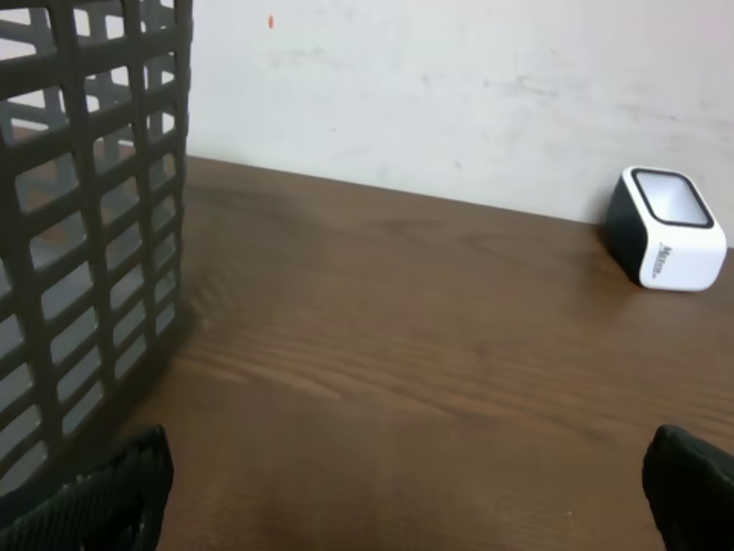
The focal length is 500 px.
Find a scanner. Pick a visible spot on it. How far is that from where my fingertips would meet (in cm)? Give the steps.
Where the fingertips would meet: pixel (400, 452), depth ≈ 9.5 cm
Scanner: pixel (669, 230), depth ≈ 46.1 cm
Forward = object depth − fingertip depth = 46.1 − 9.5 = 36.6 cm
Right of the fingertips ≈ 24.7 cm
Down from the fingertips ≈ -7.7 cm
Total distance = √(forward² + right² + down²) = √(36.6² + 24.7² + (-7.7)²) = 44.8 cm
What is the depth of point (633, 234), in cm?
48.9
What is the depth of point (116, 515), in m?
0.080
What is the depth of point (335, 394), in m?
0.318
